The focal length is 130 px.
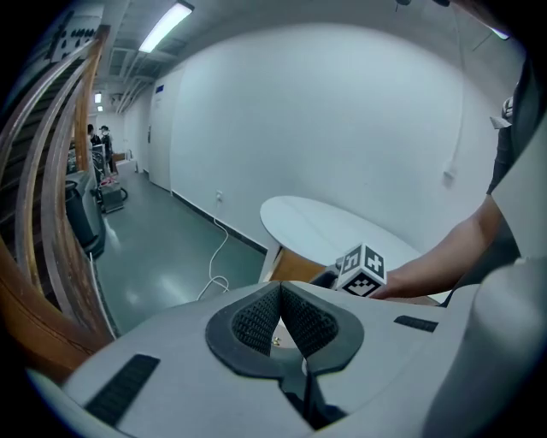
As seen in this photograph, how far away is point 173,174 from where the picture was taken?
5.296 ft

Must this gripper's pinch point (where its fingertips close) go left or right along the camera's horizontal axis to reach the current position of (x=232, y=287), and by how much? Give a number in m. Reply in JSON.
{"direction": "left", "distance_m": 0.356}

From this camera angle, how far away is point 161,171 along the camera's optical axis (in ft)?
5.663

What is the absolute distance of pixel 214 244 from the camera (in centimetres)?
124.2

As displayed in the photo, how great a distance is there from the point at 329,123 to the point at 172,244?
1.671 metres

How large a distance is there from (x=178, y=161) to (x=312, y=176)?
1810 mm

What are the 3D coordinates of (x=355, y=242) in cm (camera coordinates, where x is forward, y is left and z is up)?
(49.6, -33.8, -10.4)

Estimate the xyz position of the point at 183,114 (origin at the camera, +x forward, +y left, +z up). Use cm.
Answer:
(116.9, 119.1, 132.9)

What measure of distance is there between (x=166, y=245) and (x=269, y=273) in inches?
48.16

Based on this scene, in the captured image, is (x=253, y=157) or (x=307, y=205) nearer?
(x=307, y=205)

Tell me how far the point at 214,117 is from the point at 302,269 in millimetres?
1507

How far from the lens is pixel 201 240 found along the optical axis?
1.230m

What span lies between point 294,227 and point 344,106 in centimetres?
83.2

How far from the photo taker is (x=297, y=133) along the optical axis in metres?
0.799

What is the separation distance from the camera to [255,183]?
1.078 m

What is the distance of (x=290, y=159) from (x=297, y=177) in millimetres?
140

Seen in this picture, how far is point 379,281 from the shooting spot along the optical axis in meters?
0.172

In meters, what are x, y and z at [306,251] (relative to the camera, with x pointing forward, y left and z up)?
(0.369, -0.088, -0.100)

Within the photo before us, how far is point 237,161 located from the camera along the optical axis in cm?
107.8

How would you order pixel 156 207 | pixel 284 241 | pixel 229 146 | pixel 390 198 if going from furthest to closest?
pixel 156 207 > pixel 229 146 > pixel 390 198 > pixel 284 241

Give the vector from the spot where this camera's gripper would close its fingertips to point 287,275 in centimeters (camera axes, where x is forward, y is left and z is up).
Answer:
(45.1, -4.2, -20.7)

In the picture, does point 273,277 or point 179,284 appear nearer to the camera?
point 273,277

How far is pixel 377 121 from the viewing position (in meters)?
0.559

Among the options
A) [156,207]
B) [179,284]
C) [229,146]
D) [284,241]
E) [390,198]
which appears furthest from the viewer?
[156,207]

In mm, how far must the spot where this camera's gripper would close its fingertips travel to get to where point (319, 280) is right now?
258

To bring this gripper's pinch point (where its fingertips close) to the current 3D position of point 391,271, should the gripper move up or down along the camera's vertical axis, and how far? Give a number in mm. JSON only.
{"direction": "down", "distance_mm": 60}

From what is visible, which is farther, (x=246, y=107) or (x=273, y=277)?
(x=246, y=107)
